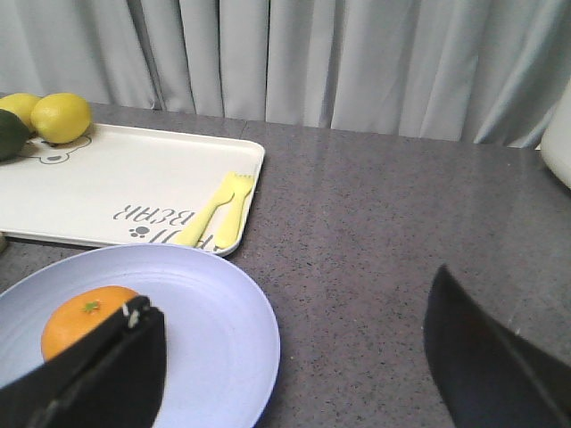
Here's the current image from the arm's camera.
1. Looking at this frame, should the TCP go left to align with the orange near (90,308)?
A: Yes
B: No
A
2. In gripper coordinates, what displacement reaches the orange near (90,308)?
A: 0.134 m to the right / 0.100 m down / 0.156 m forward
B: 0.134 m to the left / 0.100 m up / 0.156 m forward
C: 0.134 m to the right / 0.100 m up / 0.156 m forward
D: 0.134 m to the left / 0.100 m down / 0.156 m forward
D
